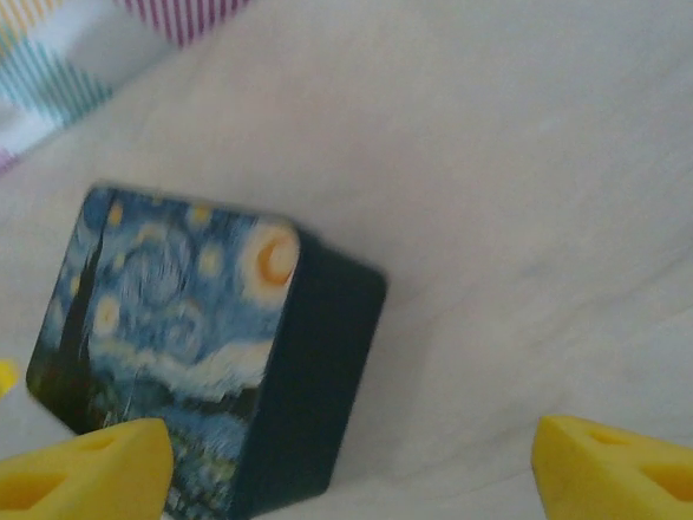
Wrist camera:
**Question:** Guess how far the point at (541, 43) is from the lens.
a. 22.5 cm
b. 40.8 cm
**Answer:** a. 22.5 cm

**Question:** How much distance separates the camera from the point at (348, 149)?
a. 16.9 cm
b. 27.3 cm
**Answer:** b. 27.3 cm

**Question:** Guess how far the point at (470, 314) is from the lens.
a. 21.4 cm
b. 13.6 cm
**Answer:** a. 21.4 cm

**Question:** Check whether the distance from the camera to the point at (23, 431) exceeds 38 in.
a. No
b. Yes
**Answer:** a. No

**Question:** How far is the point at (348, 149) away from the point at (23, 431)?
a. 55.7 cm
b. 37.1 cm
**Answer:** b. 37.1 cm

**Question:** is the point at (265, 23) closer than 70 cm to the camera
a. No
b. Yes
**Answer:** b. Yes

